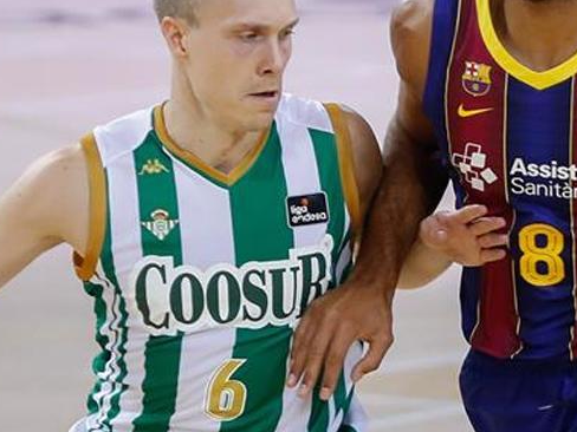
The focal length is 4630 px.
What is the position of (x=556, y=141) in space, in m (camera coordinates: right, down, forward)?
(0.57, -0.16, 9.78)

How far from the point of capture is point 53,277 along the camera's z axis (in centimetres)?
1980

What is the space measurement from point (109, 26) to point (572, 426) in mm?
24986

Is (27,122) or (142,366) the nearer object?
(142,366)

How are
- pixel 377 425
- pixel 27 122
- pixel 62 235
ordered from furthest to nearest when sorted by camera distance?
pixel 27 122 → pixel 377 425 → pixel 62 235

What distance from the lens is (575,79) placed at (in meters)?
9.79

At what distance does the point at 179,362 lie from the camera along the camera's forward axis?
30.2 ft

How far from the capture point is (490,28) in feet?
32.7

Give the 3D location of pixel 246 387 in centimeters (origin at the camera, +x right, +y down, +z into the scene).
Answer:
(-8, 34, 923)

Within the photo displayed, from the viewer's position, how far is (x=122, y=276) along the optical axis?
9.19 meters

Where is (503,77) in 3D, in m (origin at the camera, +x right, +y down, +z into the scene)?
(0.46, -0.30, 9.86)

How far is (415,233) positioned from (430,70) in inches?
22.4

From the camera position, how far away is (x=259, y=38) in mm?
8901

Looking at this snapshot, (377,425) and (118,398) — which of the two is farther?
(377,425)

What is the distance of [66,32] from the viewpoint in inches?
1349

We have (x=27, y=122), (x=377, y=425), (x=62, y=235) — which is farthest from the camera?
(x=27, y=122)

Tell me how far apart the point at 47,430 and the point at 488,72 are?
583cm

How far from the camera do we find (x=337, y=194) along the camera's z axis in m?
9.48

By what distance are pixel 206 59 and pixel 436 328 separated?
30.7 ft

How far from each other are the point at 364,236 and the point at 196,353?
0.60 m

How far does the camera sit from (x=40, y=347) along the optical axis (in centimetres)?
1753

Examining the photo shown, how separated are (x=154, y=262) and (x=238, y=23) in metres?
0.57
